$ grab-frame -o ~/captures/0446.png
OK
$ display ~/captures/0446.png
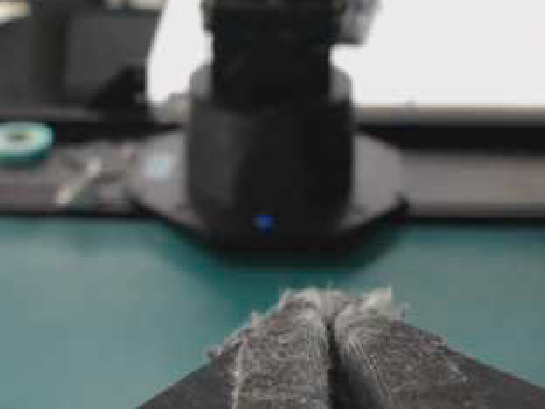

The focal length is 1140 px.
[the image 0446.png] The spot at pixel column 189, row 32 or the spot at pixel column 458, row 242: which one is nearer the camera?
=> spot at pixel column 458, row 242
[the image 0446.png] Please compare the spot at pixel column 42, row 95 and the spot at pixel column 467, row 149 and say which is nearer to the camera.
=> spot at pixel column 467, row 149
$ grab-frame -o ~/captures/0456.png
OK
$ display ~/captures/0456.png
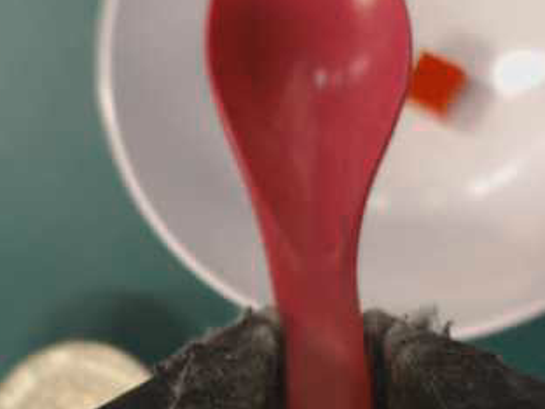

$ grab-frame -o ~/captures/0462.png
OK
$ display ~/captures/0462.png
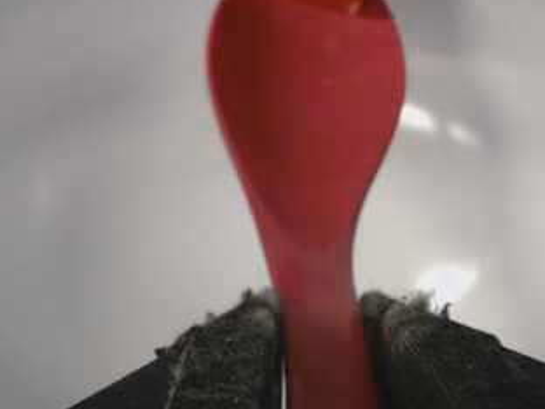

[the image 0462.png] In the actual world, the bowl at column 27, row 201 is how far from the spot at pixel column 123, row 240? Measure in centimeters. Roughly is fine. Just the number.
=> 3
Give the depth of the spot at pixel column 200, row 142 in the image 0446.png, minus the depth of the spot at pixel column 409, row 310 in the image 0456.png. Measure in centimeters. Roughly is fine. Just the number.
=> 51
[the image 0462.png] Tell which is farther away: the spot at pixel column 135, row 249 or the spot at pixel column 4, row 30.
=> spot at pixel column 135, row 249
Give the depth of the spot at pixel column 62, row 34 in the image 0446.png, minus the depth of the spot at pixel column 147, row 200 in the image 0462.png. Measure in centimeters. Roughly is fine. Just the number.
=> 141
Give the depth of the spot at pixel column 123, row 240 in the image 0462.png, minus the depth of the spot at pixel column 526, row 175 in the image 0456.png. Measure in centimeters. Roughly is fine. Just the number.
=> -6
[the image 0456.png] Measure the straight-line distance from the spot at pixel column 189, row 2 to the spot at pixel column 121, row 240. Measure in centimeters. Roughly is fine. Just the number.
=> 8
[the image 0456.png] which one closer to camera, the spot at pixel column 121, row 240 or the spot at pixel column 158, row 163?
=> spot at pixel column 158, row 163
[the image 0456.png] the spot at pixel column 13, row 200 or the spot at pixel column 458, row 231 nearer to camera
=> spot at pixel column 458, row 231
